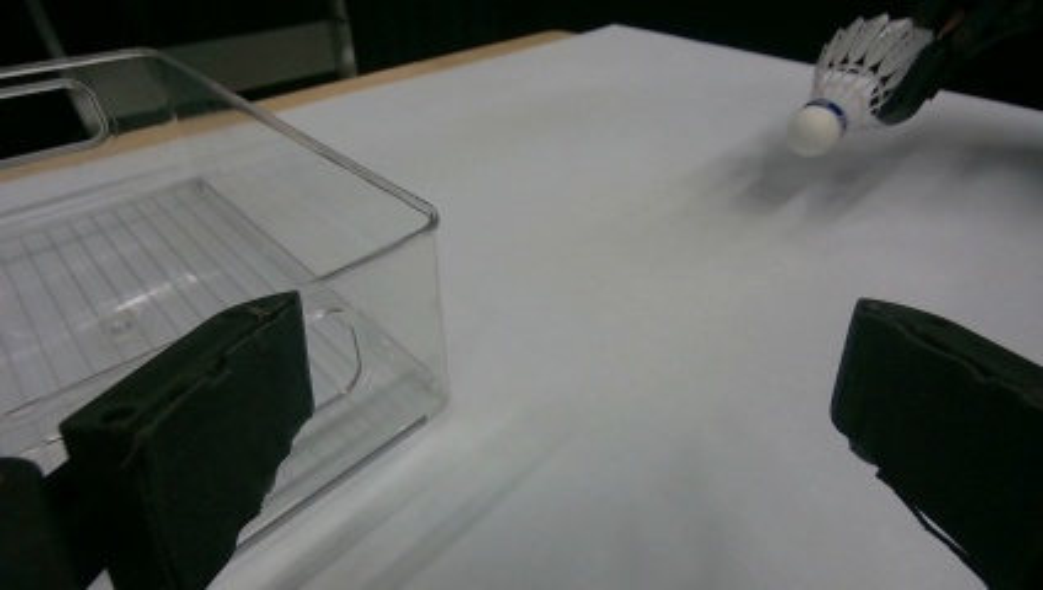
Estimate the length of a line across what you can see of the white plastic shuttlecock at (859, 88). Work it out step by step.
Real size ≈ 4.1 cm
Edge pixels: (817, 63), (882, 103)
Size in pixels = √((882 − 817)² + (103 − 63)²) = 76 px
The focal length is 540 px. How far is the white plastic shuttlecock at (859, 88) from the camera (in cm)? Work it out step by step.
Distance from the camera = focal length × real size / size in pixels = 540 × 4.1 / 76 = 29.1 cm
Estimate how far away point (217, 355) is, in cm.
6.8
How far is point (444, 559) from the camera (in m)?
0.15
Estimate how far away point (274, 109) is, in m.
0.45
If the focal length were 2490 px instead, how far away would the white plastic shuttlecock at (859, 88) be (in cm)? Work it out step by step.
Distance from the camera = focal length × real size / size in pixels = 2490 × 4.1 / 76 = 134.3 cm
